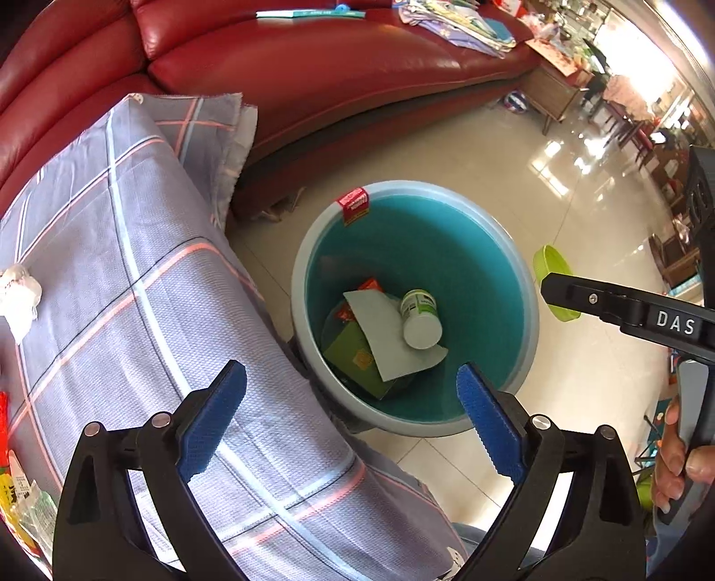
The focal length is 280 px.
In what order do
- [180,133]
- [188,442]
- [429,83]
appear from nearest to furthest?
[188,442], [180,133], [429,83]

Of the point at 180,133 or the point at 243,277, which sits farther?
the point at 180,133

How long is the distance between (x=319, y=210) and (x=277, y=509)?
2.340 ft

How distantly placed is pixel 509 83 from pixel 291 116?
1234mm

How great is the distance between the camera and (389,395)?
13.33 inches

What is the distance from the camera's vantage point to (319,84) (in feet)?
1.243

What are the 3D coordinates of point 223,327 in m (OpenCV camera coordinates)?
(-0.066, 0.020, 0.134)

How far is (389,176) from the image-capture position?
813 mm

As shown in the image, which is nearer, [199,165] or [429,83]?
[199,165]

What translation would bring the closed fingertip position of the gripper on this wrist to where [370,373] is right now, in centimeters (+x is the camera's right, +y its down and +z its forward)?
(2.7, 6.9, 20.0)

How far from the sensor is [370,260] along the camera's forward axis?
0.371 m

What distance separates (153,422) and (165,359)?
3.00 inches

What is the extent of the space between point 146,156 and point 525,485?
0.994 feet

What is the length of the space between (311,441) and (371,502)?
0.048 m

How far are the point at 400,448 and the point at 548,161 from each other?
58.75 inches

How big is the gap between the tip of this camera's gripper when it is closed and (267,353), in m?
0.044

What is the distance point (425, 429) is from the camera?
0.176 m

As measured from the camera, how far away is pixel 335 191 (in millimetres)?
764

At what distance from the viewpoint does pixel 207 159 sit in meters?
0.317

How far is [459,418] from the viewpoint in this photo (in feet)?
0.606

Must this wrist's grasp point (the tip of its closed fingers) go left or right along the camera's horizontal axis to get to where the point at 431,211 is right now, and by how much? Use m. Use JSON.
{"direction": "right", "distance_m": 0.089}

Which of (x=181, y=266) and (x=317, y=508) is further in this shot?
(x=181, y=266)

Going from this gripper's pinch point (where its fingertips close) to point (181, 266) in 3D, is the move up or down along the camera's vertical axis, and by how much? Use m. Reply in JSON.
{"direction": "up", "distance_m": 0.049}

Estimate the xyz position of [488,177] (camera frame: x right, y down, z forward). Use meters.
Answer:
(0.534, -0.433, 0.892)

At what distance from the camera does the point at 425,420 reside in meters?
0.192

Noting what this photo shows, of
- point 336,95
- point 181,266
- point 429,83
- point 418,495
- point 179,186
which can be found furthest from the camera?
point 429,83

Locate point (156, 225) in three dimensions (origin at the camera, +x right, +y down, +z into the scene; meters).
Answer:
(-0.130, -0.044, 0.149)
